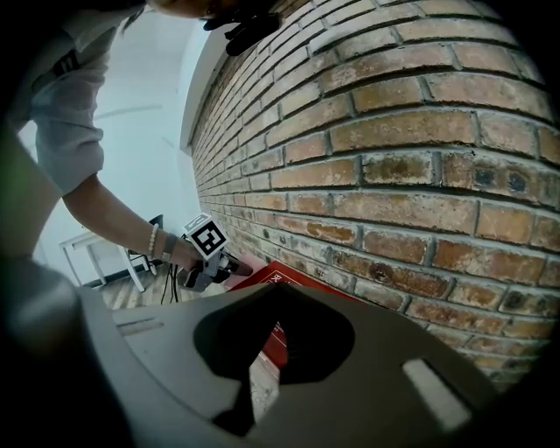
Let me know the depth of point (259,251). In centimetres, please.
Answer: 54.5
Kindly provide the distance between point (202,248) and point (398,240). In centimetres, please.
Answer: 34.6
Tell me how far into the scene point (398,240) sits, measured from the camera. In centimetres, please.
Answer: 17.0
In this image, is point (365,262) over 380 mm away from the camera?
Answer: no
